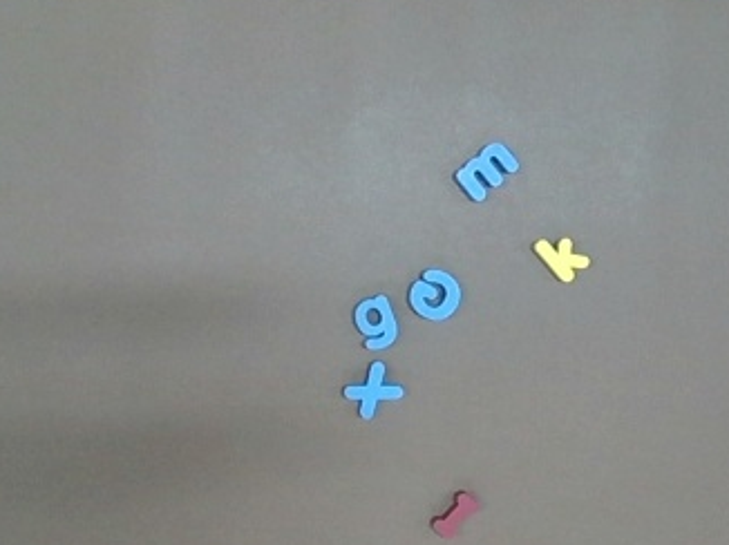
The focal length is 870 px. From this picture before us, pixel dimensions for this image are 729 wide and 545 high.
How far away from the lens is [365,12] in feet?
1.781

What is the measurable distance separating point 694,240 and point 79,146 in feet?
1.303

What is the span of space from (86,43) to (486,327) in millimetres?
302

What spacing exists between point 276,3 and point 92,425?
11.25 inches

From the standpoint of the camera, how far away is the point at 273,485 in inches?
21.96

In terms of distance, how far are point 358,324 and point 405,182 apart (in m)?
0.095

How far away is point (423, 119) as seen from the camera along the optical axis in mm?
550

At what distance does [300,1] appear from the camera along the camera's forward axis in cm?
53.9

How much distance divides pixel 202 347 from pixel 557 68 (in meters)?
0.287

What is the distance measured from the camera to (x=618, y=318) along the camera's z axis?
0.570m

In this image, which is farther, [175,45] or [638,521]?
[638,521]

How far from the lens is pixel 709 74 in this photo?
56.4cm

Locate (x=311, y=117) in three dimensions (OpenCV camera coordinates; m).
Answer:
(-0.032, -0.096, 0.544)

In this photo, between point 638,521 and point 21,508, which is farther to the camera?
point 638,521

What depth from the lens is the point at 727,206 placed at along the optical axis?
1.873ft

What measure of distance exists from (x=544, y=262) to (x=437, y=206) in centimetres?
7.9

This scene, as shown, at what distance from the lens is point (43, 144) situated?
1.746 feet

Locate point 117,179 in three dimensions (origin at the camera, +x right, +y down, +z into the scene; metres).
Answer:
(-0.150, -0.056, 0.537)

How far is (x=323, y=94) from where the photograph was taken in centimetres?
54.4

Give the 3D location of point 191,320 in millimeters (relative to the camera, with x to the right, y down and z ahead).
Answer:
(-108, 31, 546)
